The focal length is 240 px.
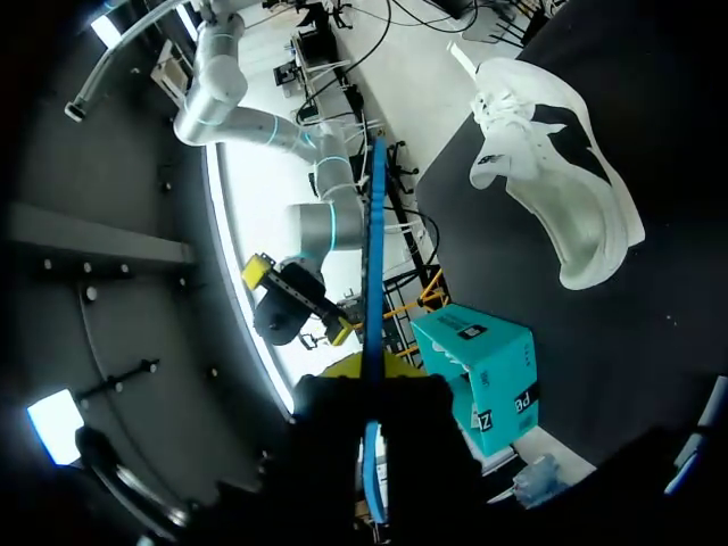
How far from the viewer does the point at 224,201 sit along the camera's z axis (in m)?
3.04

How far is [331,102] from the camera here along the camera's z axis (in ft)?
9.99

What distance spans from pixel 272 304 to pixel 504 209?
40.1 cm

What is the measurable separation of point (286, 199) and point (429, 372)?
3.06m

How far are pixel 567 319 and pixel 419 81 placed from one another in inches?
78.58

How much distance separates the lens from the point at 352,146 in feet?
10.18

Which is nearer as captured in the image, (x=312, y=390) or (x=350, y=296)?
(x=312, y=390)

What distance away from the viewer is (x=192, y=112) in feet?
0.95

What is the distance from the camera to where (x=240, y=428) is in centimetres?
246.4

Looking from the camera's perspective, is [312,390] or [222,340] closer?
[312,390]

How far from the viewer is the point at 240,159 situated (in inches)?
119.95

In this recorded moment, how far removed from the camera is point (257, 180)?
3.09 meters

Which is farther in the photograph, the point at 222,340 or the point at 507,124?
the point at 222,340

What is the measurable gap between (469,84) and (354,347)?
10.284 ft

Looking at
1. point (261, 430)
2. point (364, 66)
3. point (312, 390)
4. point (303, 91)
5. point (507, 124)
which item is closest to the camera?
point (312, 390)

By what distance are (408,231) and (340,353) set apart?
1.95 m

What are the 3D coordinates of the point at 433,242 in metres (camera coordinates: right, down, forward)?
(0.209, -0.080, 0.752)

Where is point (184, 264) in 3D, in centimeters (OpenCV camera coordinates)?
(-240.9, -4.3, 245.6)

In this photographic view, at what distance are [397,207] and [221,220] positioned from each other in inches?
95.81

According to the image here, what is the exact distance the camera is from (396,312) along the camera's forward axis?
2.58 metres

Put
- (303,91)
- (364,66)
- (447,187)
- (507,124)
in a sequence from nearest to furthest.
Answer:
(507,124)
(447,187)
(364,66)
(303,91)

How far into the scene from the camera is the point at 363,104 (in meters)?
2.96

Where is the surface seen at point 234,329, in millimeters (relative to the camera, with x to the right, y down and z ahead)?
(-1857, 851, 2868)
